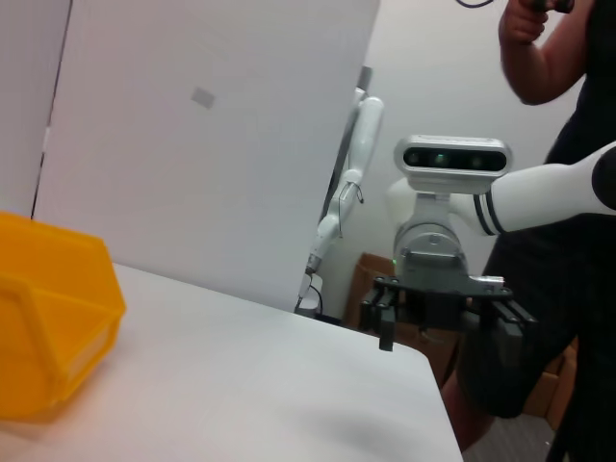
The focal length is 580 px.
the point at (508, 392) z distance from camera ... 1239 millimetres
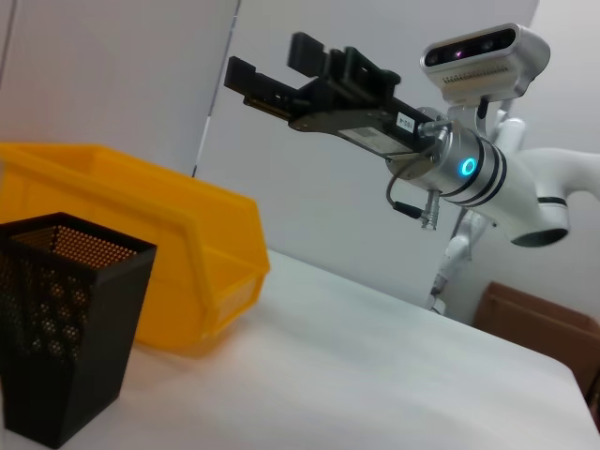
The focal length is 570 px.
the trash can located at (142, 272) z distance from camera ... 352 millimetres
